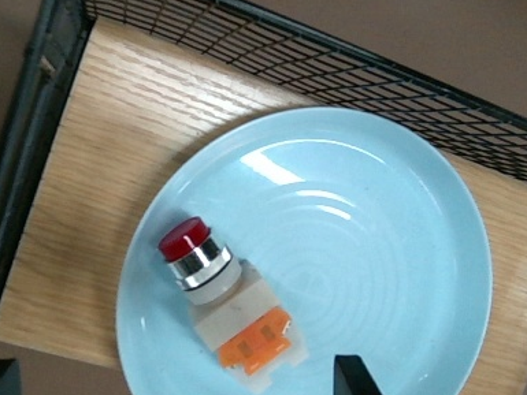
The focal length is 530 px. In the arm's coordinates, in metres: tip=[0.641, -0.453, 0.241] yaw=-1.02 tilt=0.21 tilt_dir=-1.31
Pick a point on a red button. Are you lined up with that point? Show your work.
Red button: pixel (186, 237)
Going straight down, the gripper lands at: (156, 282)
Error right in the image ≈ 0.012 m
Error up in the image ≈ 0.025 m
Image right, in the arm's axes = (cos(yaw), sin(yaw)) = (cos(-1.02), sin(-1.02)) = (0.523, -0.852)
Image up, in the arm's axes = (-sin(yaw), cos(yaw)) = (0.852, 0.523)
Move = error right · image right + error up · image up = 0.012 · (0.523, -0.852) + 0.025 · (0.852, 0.523) = (0.028, 0.003) m
New position = tip + move = (0.641, -0.453) + (0.028, 0.003) = (0.669, -0.450) m
Length of the move = √(0.028² + 0.003²) = 0.028 m
Lined up (within 0.02 m)? 0.028 ≥ 0.02, so no
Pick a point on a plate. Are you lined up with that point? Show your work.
Plate: pixel (356, 220)
Going straight down, the gripper lands at: (156, 282)
Error right in the image ≈ 0.101 m
Error up in the image ≈ 0.019 m
Image right, in the arm's axes = (cos(yaw), sin(yaw)) = (cos(-1.02), sin(-1.02)) = (0.523, -0.852)
Image up, in the arm's axes = (-sin(yaw), cos(yaw)) = (0.852, 0.523)
Move = error right · image right + error up · image up = 0.101 · (0.523, -0.852) + 0.019 · (0.852, 0.523) = (0.069, -0.076) m
New position = tip + move = (0.641, -0.453) + (0.069, -0.076) = (0.710, -0.529) m
Length of the move = √(0.069² + (-0.076)²) = 0.103 m
Lined up (within 0.02 m)? 0.103 ≥ 0.02, so no
